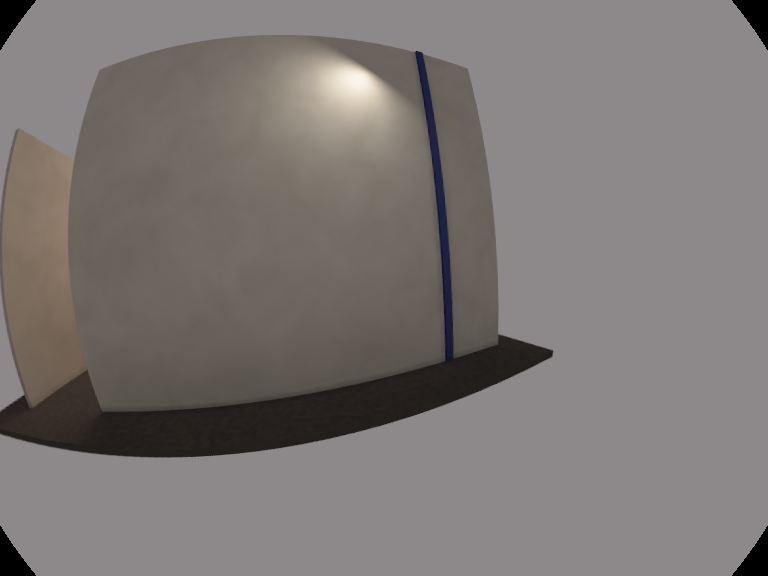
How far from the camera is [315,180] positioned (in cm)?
141.9

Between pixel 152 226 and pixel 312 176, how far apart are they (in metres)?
0.970

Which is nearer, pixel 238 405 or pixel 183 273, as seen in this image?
pixel 183 273

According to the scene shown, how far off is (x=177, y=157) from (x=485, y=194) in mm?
2081

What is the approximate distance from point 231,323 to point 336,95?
1505 millimetres

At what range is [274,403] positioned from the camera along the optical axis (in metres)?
1.376

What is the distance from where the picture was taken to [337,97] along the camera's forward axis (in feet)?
4.610

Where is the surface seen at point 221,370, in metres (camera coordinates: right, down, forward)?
(-0.916, 0.465, 1.297)

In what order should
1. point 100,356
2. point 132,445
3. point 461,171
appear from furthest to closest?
point 461,171, point 100,356, point 132,445

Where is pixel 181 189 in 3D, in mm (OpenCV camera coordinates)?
(-1108, -539, 1132)

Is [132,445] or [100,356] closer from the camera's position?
[132,445]

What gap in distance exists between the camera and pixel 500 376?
151.2 centimetres

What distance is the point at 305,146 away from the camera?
137.5 centimetres

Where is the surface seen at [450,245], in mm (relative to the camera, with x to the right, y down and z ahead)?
(449, -287, 1785)

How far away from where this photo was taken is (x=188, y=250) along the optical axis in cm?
118.7

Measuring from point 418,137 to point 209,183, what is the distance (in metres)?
1.338

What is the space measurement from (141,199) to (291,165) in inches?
36.15

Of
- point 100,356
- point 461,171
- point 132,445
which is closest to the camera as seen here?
point 132,445

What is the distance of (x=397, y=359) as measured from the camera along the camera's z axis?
5.588ft

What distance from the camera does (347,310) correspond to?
1.554 meters

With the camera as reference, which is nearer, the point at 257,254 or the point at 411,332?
the point at 257,254

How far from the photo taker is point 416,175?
1.650 meters

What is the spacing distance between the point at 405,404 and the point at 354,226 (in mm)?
1021
